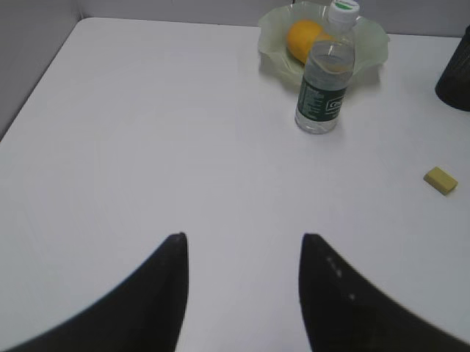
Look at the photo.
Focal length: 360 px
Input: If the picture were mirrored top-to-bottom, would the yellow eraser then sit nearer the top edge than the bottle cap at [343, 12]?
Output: yes
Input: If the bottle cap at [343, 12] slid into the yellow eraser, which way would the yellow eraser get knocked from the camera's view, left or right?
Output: right
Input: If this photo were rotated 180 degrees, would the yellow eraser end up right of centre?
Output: no
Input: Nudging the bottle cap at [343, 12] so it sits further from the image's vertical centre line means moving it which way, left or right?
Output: right
